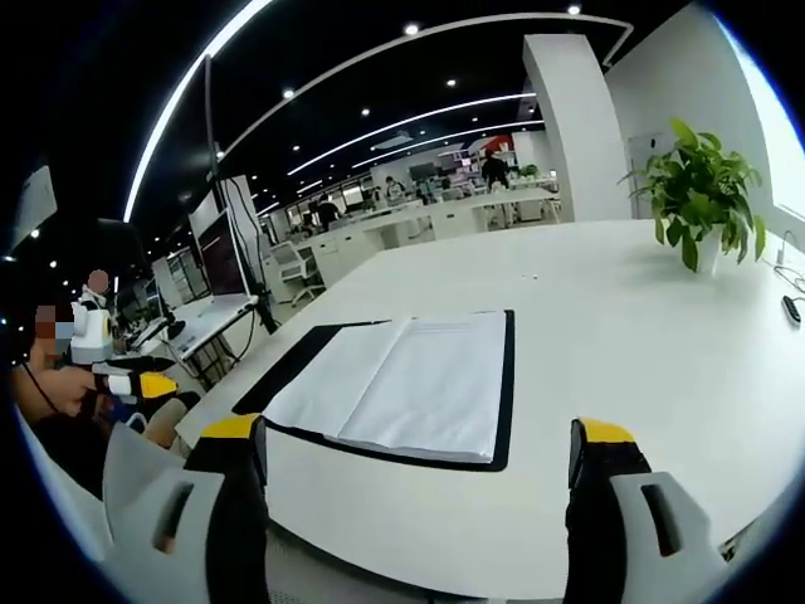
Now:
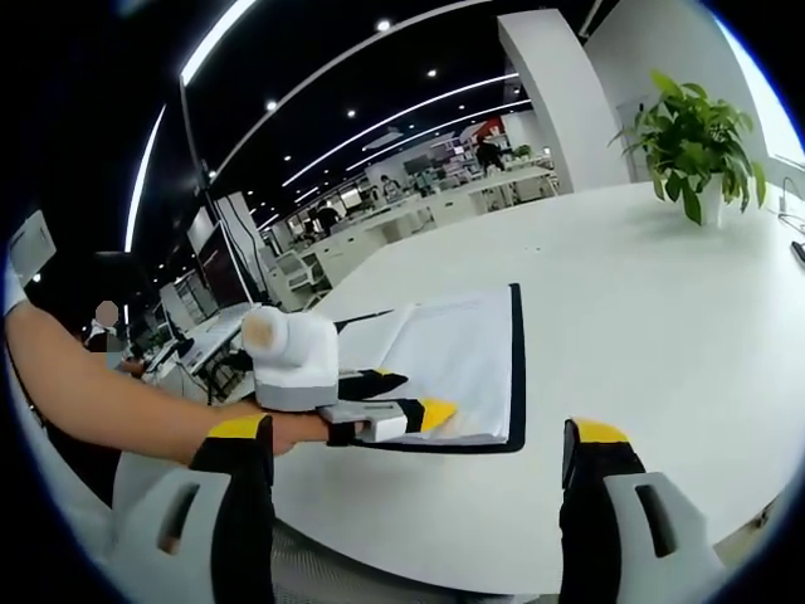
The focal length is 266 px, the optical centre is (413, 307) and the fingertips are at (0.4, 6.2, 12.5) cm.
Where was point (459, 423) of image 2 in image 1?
[448, 440]
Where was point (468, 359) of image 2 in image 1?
[459, 379]
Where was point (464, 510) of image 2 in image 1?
[450, 519]
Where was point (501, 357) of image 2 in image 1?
[491, 381]
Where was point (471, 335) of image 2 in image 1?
[464, 356]
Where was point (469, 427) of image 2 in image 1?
[457, 444]
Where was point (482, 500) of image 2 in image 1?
[466, 511]
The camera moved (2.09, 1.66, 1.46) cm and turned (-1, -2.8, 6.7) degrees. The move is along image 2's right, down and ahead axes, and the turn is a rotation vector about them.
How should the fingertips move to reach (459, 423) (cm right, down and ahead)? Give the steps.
Same point in image 1: (448, 440)
Lens distortion: too large to triangulate
Estimated depth ≈ 23.6 cm
Right of the camera ≈ 4.4 cm
Down from the camera ≈ 11.1 cm
Offset = (right, down, depth) - fingertips = (4.4, 11.1, 23.6) - (0.4, 6.2, 12.5) = (4.0, 4.9, 11.1) cm
Between the fingers? no
